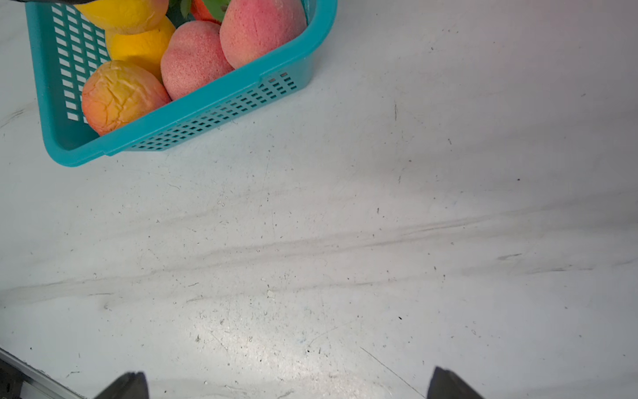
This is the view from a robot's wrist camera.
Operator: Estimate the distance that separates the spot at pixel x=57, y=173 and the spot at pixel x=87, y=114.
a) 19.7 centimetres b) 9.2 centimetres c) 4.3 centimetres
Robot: a
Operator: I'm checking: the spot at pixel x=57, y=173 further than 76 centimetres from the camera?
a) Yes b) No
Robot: b
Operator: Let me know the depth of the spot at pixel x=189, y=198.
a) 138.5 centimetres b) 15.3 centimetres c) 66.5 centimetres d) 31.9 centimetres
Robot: d
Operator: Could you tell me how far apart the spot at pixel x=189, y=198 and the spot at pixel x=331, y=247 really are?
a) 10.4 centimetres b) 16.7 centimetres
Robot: b
